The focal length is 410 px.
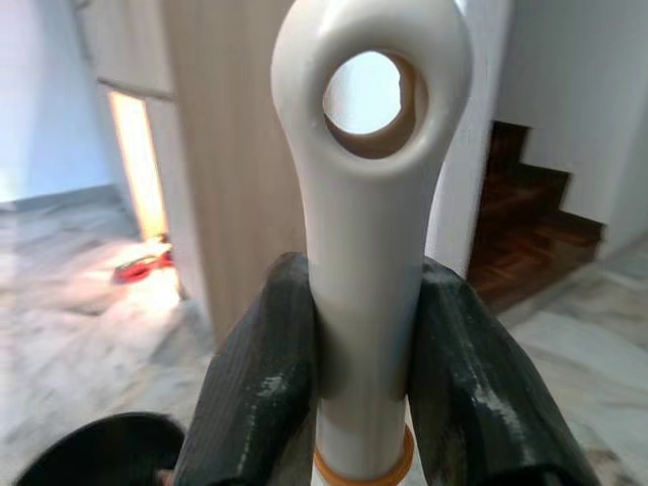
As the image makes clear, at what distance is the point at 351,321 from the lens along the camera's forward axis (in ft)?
0.230

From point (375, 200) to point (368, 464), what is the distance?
6.4cm

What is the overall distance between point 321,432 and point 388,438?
0.015m

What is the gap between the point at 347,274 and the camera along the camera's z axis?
67 mm

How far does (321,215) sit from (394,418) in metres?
0.050

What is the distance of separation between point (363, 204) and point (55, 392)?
4.452ft

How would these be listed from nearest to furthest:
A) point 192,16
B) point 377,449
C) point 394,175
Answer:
point 394,175, point 377,449, point 192,16

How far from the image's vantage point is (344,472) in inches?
3.75

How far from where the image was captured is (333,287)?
0.226 ft

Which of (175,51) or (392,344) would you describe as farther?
(175,51)

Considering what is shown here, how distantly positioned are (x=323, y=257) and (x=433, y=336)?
2.2 centimetres

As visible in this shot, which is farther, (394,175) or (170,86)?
(170,86)

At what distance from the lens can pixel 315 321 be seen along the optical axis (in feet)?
0.242

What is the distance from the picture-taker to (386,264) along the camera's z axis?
0.065 m

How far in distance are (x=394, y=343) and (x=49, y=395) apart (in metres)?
1.346

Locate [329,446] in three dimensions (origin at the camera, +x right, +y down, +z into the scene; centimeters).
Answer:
(0.0, 4.5, 9.0)

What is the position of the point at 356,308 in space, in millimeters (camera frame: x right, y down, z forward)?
(5, 11, 69)

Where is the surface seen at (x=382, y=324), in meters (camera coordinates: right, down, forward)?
(0.009, 0.014, 0.071)

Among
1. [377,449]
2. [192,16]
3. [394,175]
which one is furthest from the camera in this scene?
[192,16]

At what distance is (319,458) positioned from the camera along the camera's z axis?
95 mm

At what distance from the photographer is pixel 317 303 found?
0.073 meters

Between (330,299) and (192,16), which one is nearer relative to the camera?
(330,299)

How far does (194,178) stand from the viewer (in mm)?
1020
